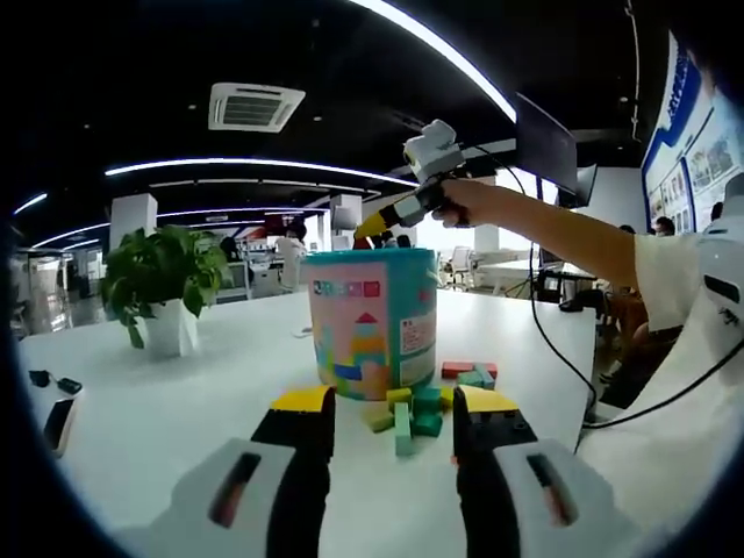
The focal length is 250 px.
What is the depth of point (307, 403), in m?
0.088
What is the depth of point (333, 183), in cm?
570.3
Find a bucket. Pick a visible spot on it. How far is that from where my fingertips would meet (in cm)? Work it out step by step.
Where the fingertips would meet: at (382, 377), depth ≈ 12.4 cm
Bucket: at (373, 297), depth ≈ 29.1 cm
Forward = object depth − fingertip depth = 29.1 − 12.4 = 16.7 cm
Right of the fingertips ≈ -1.4 cm
Down from the fingertips ≈ -3.4 cm
Distance = √(forward² + right² + down²) = √(16.7² + (-1.4)² + (-3.4)²) = 17.1 cm
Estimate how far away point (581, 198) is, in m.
1.217
